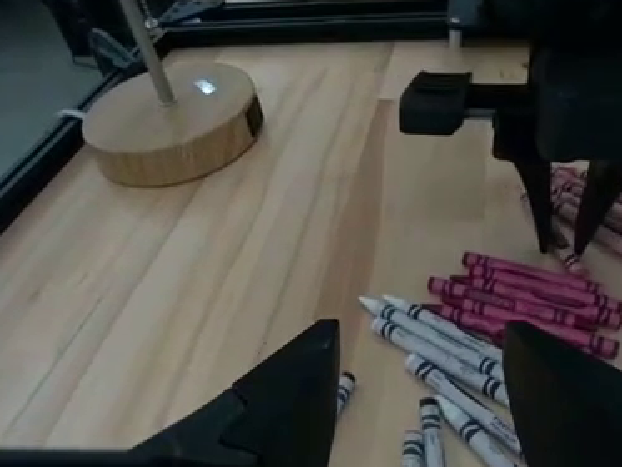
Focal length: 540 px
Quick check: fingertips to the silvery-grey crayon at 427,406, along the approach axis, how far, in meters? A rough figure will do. 0.12 meters
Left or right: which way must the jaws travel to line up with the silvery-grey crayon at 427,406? Right
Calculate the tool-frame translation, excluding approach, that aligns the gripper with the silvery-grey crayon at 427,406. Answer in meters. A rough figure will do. Right by 0.01 meters and down by 0.10 meters
